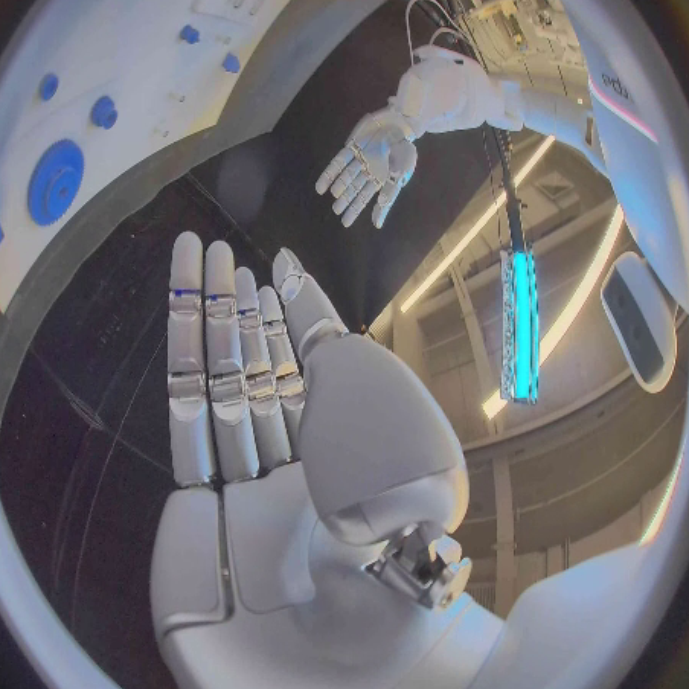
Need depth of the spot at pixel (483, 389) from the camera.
75.3 in

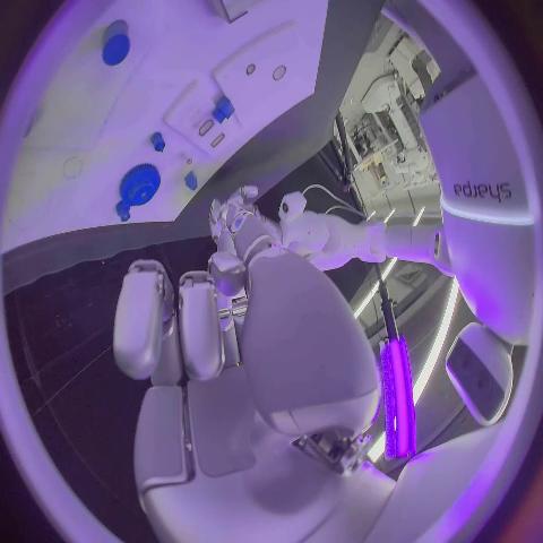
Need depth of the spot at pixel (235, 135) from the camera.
9.0 in

